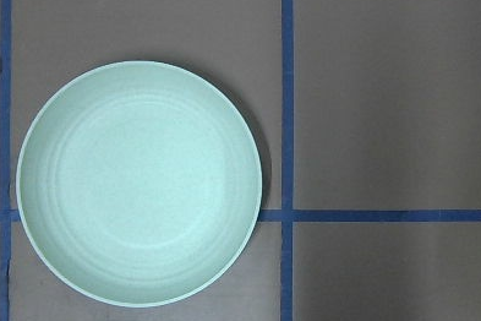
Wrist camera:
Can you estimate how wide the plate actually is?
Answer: approximately 20.1 centimetres
